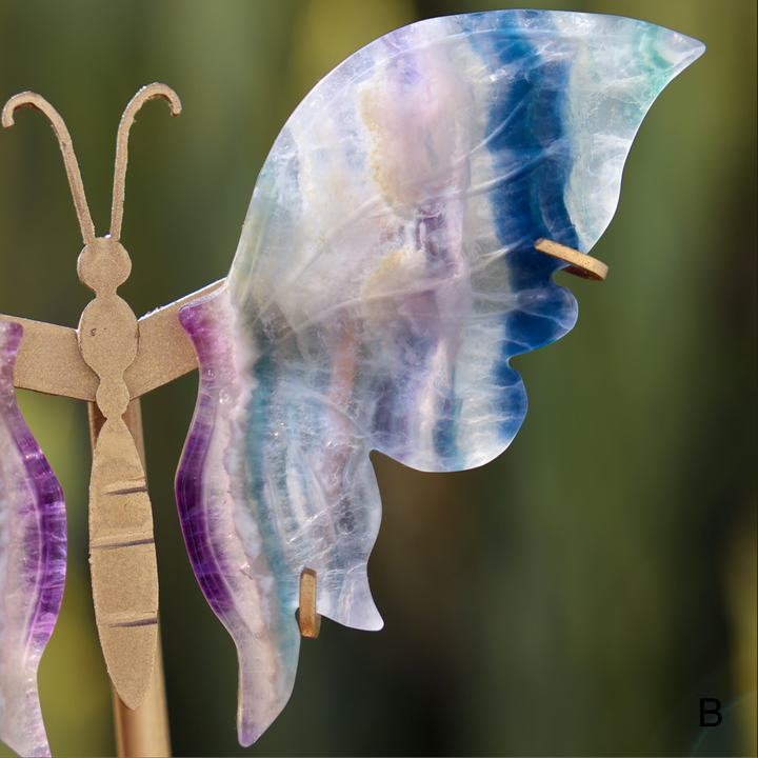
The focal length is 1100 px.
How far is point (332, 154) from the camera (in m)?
0.13
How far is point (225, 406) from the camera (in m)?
0.14
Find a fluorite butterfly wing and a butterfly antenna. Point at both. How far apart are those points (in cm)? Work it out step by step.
Fluorite butterfly wing: pixel (393, 300), depth ≈ 13.7 cm
Butterfly antenna: pixel (123, 143), depth ≈ 13.6 cm
Difference in the image plane ≈ 3.9 cm
Depth difference = 13.7 − 13.6 = 0.1 cm
Straight-line distance = √(difference in the image plane² + depth difference²) = √(3.9² + 0.1²) = 3.9 cm
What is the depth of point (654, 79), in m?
0.13
